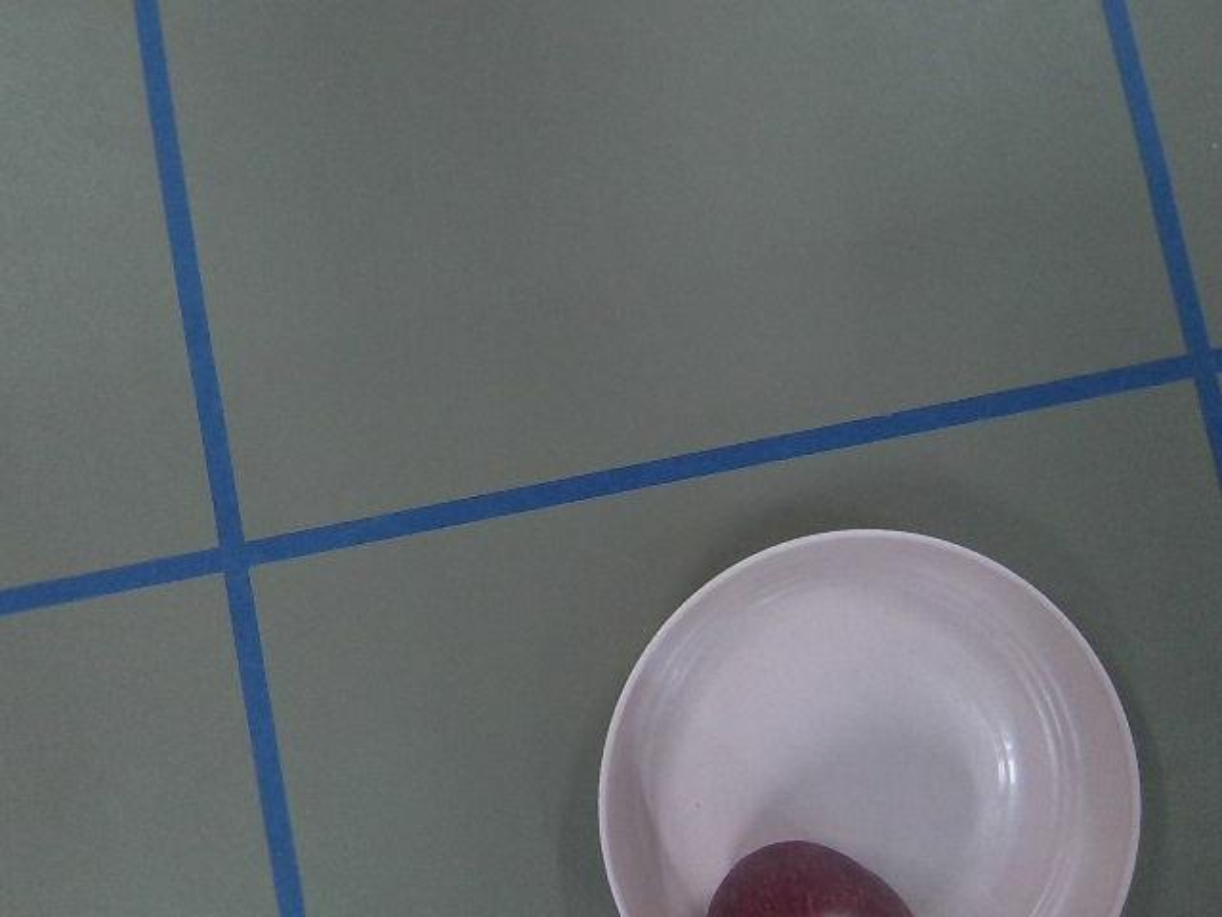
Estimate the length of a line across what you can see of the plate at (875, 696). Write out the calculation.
True size ≈ 19.3 cm
Edge pixels: (611, 723), (1127, 723)
Size in the image = 1127 - 611 = 516 px
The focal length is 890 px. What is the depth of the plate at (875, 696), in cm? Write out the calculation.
Distance from the camera = focal length × true size / size in the image = 890 × 19.3 / 516 = 33.3 cm
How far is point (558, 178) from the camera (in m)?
0.37
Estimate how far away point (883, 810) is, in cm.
34.7
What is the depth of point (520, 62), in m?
0.37
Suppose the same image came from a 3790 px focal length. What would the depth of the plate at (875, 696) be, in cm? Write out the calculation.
Distance from the camera = focal length × true size / size in the image = 3790 × 19.3 / 516 = 141.8 cm
